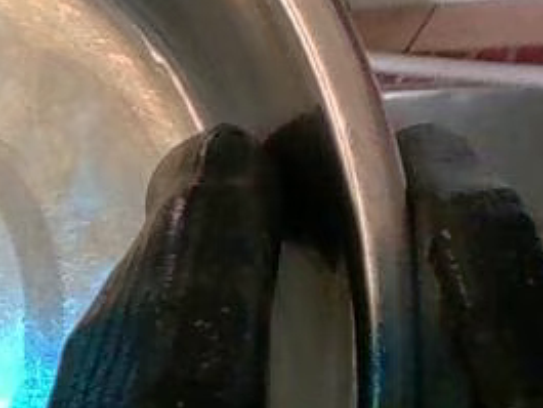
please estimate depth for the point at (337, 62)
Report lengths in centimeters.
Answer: Close to 8.1 cm.
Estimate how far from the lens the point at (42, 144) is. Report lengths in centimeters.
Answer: The depth is 12.5 cm.
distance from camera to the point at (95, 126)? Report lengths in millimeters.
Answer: Close to 122 mm.
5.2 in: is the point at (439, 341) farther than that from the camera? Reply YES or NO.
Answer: NO
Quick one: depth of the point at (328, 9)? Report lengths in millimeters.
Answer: About 83 mm.
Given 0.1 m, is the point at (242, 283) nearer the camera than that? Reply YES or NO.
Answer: YES
